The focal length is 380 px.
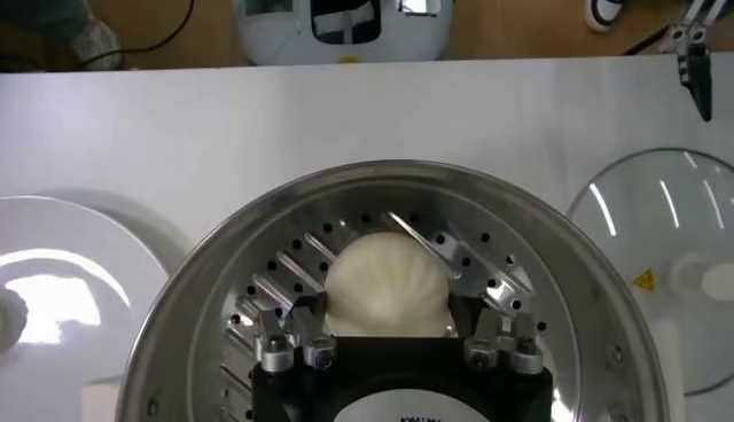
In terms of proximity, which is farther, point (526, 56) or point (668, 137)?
point (526, 56)

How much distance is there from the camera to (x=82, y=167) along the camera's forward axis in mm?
395

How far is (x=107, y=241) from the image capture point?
376 millimetres

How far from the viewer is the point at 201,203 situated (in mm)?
405

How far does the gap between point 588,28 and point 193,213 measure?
1.357 m

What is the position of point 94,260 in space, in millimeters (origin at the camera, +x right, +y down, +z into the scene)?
(-285, 50, 383)

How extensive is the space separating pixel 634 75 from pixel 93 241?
632mm

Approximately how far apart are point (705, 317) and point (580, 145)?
0.254 metres

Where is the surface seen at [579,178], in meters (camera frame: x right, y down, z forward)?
(0.244, -0.040, 0.437)

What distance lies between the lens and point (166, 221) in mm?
402

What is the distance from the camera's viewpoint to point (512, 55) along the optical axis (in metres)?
1.194

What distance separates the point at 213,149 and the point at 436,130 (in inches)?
9.72

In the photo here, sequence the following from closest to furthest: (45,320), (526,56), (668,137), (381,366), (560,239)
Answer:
(381,366), (560,239), (45,320), (668,137), (526,56)

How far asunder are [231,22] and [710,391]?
1348mm

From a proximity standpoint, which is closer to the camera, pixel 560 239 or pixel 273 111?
pixel 560 239

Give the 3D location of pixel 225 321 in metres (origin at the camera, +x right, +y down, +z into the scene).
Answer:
(-0.103, 0.077, 0.263)

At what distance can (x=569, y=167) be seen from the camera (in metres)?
0.436

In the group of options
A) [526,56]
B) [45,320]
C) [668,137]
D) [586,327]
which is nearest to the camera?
[586,327]

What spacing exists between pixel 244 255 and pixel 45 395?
0.321 metres

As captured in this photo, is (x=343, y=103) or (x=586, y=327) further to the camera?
(x=343, y=103)

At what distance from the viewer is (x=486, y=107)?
1.414 feet

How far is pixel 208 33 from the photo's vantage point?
1.149 m

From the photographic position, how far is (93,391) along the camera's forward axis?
216 mm
